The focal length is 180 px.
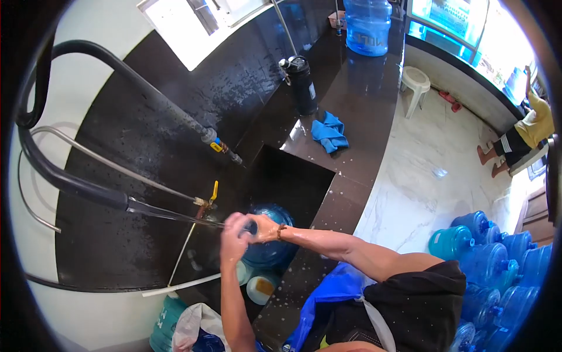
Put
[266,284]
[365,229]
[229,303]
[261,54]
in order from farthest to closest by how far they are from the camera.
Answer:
[365,229] > [266,284] > [261,54] > [229,303]

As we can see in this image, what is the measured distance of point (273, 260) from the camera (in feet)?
2.059

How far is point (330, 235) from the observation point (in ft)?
1.449

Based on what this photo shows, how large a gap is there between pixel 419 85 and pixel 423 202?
1041 millimetres

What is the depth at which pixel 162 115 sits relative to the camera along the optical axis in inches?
15.93

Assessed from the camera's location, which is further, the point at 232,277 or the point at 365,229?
the point at 365,229

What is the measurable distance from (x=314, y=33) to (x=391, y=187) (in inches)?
52.17

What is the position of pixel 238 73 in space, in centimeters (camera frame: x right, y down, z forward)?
(-18.2, -41.2, 59.1)

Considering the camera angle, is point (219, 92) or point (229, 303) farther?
point (219, 92)

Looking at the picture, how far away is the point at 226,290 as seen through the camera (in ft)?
1.281

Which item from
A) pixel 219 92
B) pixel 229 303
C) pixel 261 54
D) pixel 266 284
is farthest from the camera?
pixel 266 284

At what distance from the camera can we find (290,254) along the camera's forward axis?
59.7cm

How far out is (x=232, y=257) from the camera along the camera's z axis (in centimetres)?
43.0

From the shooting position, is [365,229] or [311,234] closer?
[311,234]

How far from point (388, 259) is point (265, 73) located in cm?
81.7

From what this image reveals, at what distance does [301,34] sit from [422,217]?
165.4 cm

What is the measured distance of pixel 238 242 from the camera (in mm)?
449

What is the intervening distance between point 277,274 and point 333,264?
33.2 cm

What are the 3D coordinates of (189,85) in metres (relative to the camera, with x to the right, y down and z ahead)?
(-0.296, -0.291, 0.441)

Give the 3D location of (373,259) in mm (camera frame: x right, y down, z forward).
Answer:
(166, 147, 285)

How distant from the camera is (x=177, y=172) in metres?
0.560

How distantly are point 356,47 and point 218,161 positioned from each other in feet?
3.313

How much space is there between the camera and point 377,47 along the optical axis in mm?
710
